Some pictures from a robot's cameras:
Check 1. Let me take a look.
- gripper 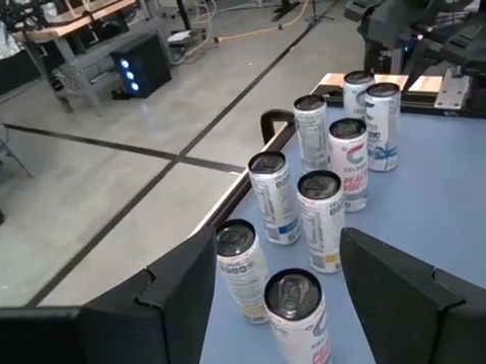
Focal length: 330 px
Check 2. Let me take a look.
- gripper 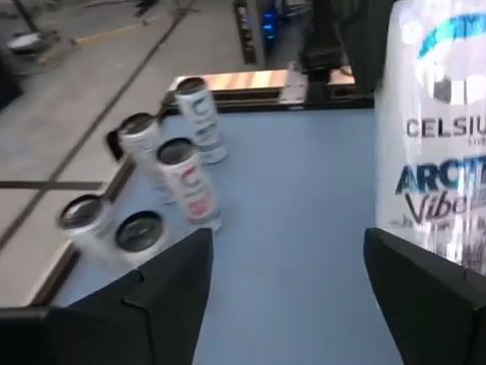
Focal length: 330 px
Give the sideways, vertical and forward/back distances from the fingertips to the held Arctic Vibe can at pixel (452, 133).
right 9.1 cm, up 2.3 cm and forward 7.2 cm

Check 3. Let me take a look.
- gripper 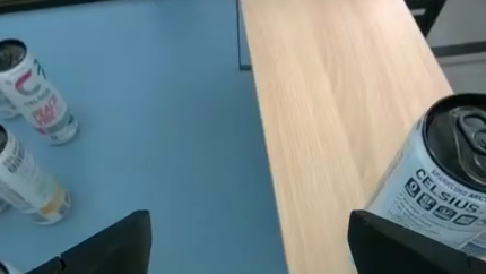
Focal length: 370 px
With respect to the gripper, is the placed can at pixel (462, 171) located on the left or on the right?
right

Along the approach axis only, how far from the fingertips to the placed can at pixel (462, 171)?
5.6 cm

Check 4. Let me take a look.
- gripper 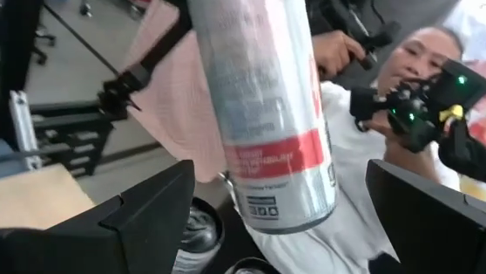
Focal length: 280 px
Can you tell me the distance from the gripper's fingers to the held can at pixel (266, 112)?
3.0 cm

